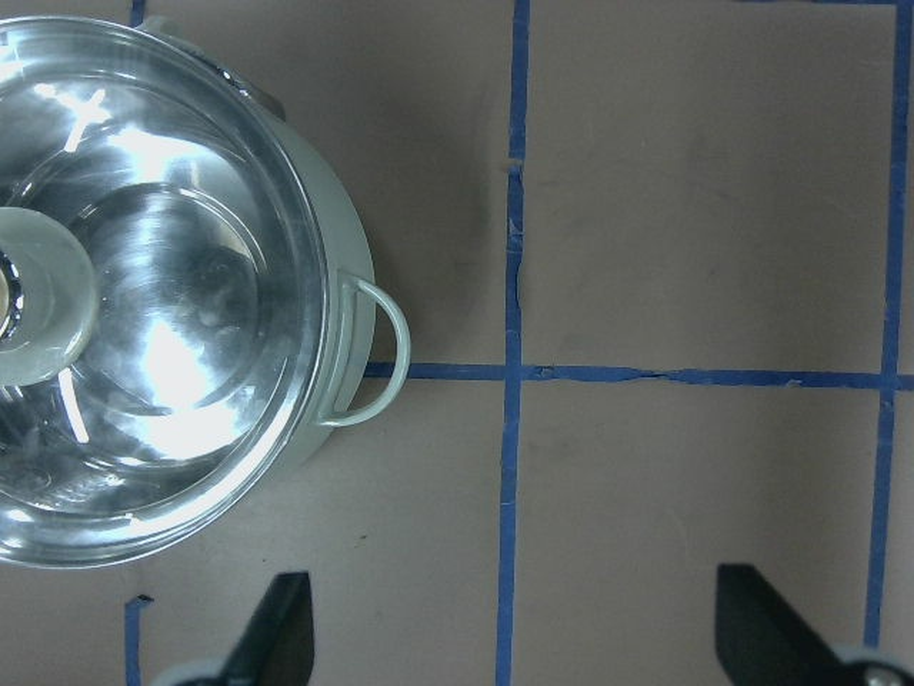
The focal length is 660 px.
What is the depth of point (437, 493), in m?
0.422
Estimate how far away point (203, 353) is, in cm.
36.6
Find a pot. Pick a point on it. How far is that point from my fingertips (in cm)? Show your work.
Where the fingertips would meet: at (510, 587), depth ≈ 16.0 cm
Pot: at (192, 296), depth ≈ 36.5 cm
Forward = object depth - fingertip depth = 36.5 - 16.0 = 20.5 cm
Right of the fingertips ≈ -16.2 cm
Down from the fingertips ≈ -8.3 cm
Straight-line distance = √(forward² + right² + down²) = √(20.5² + (-16.2)² + (-8.3)²) = 27.4 cm
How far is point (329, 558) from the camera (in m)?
0.426
